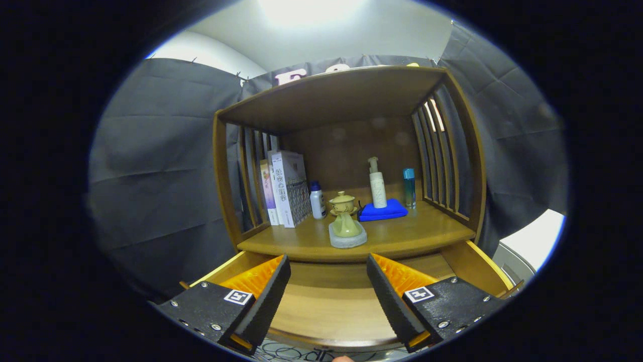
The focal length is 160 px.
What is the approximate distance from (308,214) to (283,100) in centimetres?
42.5

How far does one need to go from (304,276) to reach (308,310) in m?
0.125

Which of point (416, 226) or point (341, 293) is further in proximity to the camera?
point (416, 226)

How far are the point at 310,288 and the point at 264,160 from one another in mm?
428

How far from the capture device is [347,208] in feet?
1.630

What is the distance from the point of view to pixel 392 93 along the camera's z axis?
0.336 m

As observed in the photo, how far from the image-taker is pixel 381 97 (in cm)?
36.3

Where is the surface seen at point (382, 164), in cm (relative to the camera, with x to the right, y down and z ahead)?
(20.2, -9.6, 57.0)

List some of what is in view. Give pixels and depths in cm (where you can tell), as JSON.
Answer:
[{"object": "wooden drawer", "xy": [329, 314]}, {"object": "wooden top board", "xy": [337, 92], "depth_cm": 33.4}, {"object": "teal bottle", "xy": [410, 186], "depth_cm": 46.6}, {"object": "folded blue cloth", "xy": [383, 210], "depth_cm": 44.1}, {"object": "white pump bottle", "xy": [377, 184], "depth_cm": 50.0}, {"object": "blue cap", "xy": [315, 186], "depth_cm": 51.2}]

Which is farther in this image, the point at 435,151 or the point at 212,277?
the point at 435,151

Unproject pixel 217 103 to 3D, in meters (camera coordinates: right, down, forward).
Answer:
(-0.829, -0.730, 0.883)

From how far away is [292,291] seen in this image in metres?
0.285

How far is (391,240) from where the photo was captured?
29.0 centimetres

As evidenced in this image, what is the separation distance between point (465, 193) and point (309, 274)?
1.042m

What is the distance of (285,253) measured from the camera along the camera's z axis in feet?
0.973

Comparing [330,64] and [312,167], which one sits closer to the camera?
[312,167]

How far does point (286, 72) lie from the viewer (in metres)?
1.057

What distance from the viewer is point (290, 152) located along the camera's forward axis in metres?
0.499
